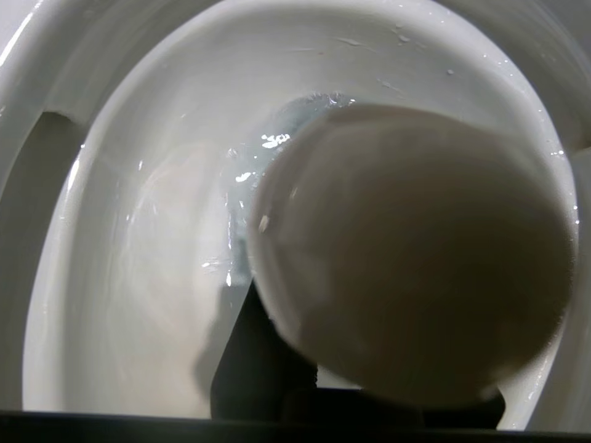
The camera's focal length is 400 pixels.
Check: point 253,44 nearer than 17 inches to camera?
Yep
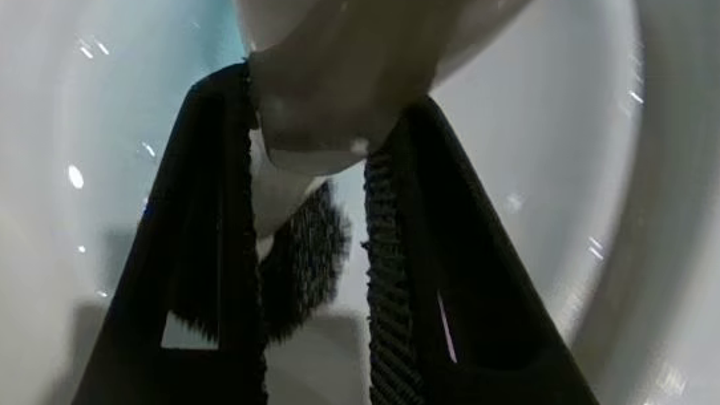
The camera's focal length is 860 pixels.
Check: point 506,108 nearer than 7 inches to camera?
Nope
